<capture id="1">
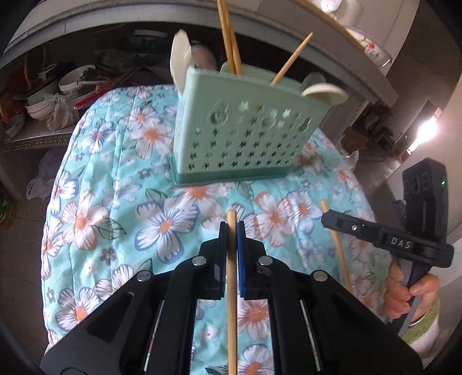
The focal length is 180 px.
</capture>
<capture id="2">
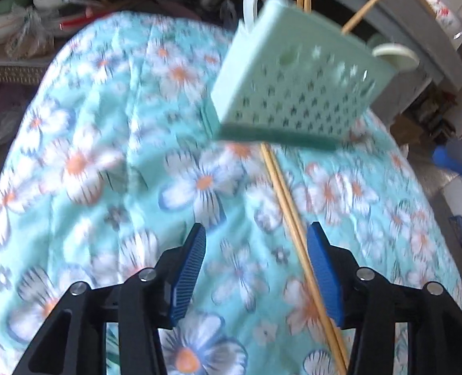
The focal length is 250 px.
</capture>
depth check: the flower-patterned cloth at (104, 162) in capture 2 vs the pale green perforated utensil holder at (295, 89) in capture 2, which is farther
the pale green perforated utensil holder

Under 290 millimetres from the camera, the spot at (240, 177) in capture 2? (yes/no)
yes

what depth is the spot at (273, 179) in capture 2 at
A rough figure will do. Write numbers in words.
two hundred thirty millimetres

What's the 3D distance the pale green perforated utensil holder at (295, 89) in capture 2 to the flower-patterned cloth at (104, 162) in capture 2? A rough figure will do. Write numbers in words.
one hundred seventy-six millimetres

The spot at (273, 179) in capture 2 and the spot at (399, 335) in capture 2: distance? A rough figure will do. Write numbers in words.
two hundred sixteen millimetres

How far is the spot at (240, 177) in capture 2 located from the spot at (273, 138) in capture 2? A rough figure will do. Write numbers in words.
seventy-one millimetres

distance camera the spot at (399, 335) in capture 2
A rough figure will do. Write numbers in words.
one hundred seventy-three millimetres

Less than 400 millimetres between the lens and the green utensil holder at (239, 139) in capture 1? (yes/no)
yes

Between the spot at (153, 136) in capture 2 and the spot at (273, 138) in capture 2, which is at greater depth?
the spot at (273, 138) in capture 2

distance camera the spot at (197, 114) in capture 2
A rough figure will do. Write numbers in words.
two hundred forty-eight millimetres

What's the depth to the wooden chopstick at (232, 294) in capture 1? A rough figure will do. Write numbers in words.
one hundred one millimetres

